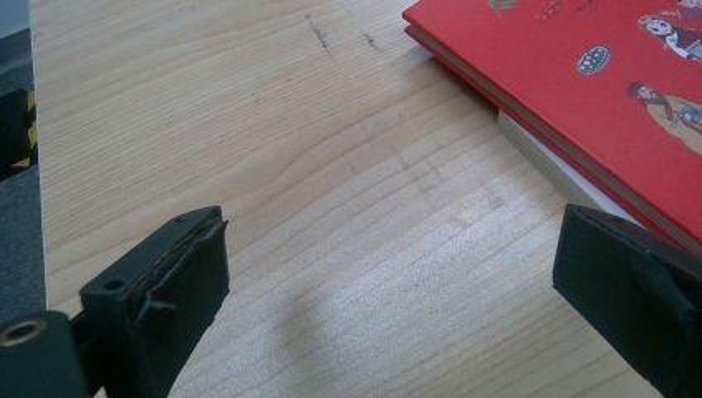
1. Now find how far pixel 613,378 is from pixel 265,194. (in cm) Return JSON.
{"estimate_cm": 13.0}
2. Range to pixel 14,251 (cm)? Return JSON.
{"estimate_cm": 90.7}
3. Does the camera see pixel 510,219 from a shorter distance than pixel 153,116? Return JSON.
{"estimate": true}
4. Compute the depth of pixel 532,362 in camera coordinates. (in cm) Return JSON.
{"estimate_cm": 10.7}
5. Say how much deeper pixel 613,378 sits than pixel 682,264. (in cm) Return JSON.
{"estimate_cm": 3.9}
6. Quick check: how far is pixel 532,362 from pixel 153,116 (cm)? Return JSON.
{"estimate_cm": 18.9}
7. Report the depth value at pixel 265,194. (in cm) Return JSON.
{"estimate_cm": 14.7}
